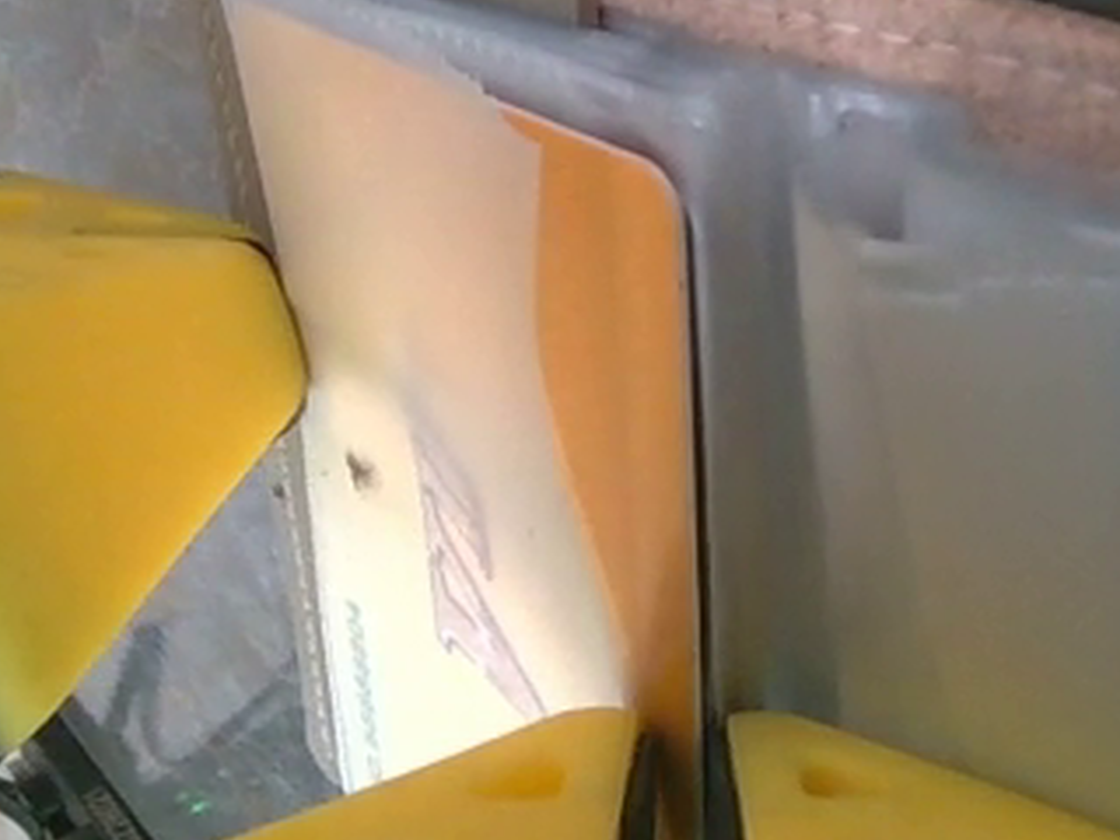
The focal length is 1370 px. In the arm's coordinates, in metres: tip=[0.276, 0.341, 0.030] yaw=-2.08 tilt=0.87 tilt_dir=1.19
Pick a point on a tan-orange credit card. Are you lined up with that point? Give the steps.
Tan-orange credit card: pixel (600, 439)
Where the gripper would land, going straight down: (684, 765)
Gap right in the picture ≈ -0.010 m
Gap up in the picture ≈ 0.021 m
Picture right, in the arm's axes = (cos(yaw), sin(yaw)) = (cos(-2.08), sin(-2.08)) = (-0.487, -0.873)
Picture up, in the arm's axes = (-sin(yaw), cos(yaw)) = (0.873, -0.487)
Move = gap right × picture right + gap up × picture up = -0.010 × (-0.487, -0.873) + 0.021 × (0.873, -0.487) = (0.023, -0.001) m
Target = tip + move = (0.276, 0.341) + (0.023, -0.001) = (0.299, 0.340) m
Distance to move = √(0.023² + (-0.001)²) = 0.023 m
Lined up (within 0.02 m)? 0.023 ≥ 0.02, so no
